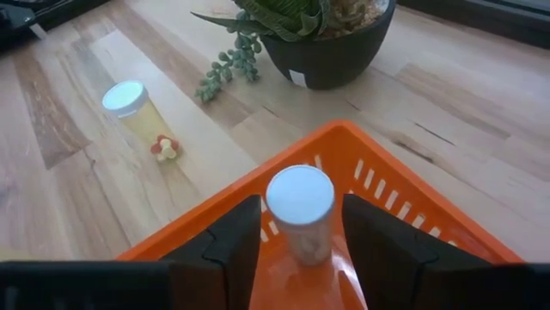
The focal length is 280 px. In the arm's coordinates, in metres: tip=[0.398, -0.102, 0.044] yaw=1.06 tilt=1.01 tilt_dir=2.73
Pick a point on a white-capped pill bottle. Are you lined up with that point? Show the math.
White-capped pill bottle: at (300, 202)
Going straight down, the gripper lands at: (302, 203)
Error right in the picture: about 0.000 m
Error up in the picture: about -0.001 m
Picture right, in the arm's axes = (cos(yaw), sin(yaw)) = (cos(1.06), sin(1.06)) = (0.489, 0.872)
Picture up, in the arm's axes = (-sin(yaw), cos(yaw)) = (-0.872, 0.489)
Move = error right * picture right + error up * picture up = 0.000 * (0.489, 0.872) + (-0.001) * (-0.872, 0.489) = (0.001, 0.000) m
New position = tip + move = (0.398, -0.102) + (0.001, 0.000) = (0.399, -0.102) m
Distance to move = sqrt(0.001^2 + 0.000^2) = 0.001 m
Lined up (within 0.02 m)? 0.001 < 0.02, so yes
